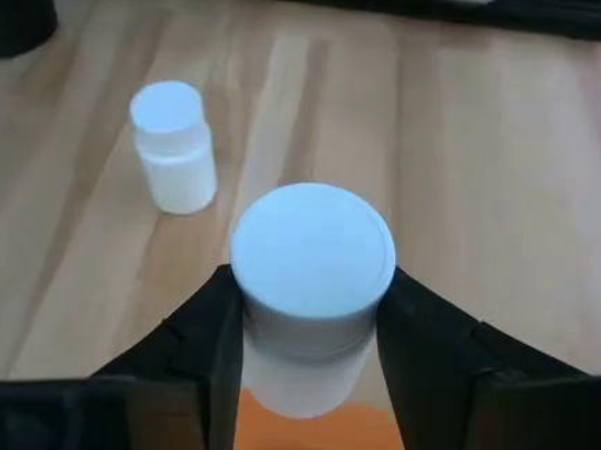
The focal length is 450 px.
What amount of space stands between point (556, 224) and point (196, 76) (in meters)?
0.26

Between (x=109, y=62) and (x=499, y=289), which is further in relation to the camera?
(x=109, y=62)

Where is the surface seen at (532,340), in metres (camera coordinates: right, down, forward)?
(0.121, 0.060, 0.242)

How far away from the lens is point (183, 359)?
0.06m

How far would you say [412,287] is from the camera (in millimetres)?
94

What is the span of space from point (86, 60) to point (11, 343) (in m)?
0.22

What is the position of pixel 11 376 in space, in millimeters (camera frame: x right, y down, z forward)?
(-139, 73, 208)

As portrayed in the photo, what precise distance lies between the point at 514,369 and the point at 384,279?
30 mm

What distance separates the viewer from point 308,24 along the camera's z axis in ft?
1.21

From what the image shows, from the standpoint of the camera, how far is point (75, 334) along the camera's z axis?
0.22 m

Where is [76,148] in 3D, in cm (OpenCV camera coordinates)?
(-14.7, -5.0, 28.3)

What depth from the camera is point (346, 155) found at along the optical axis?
298 millimetres

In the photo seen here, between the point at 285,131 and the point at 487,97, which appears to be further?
the point at 487,97

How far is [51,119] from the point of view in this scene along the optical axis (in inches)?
11.59

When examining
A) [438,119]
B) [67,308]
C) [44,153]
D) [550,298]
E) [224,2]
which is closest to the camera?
[67,308]

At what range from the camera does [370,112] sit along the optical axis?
0.32m

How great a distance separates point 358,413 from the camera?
0.21 metres

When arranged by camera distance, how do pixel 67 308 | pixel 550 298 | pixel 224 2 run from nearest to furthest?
1. pixel 67 308
2. pixel 550 298
3. pixel 224 2

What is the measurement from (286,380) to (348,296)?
1.48 inches

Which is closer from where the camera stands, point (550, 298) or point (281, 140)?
point (550, 298)

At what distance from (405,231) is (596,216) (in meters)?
0.12

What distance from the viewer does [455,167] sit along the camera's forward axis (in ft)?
0.98

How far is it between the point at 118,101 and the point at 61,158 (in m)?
0.06
